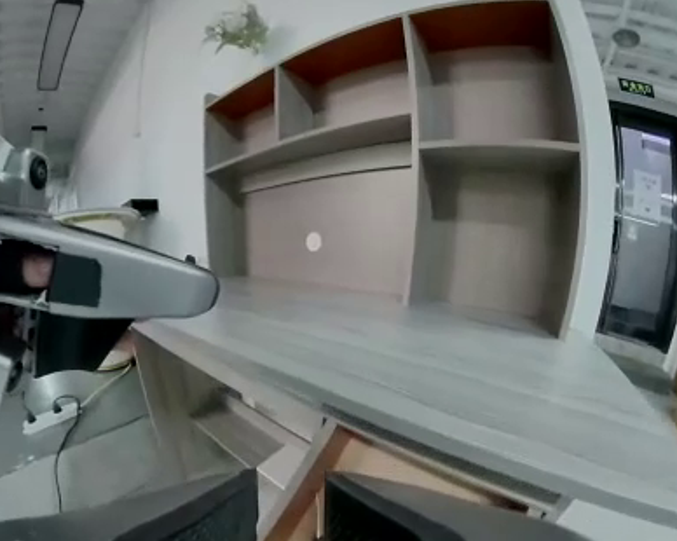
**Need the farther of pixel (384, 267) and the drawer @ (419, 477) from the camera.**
pixel (384, 267)

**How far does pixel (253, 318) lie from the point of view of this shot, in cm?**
34.1 centimetres

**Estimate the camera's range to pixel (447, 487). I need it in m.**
0.182 metres

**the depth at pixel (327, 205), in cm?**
70.8 centimetres

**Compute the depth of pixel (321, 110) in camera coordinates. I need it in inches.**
27.4 inches

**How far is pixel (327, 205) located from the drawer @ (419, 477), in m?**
0.633 metres

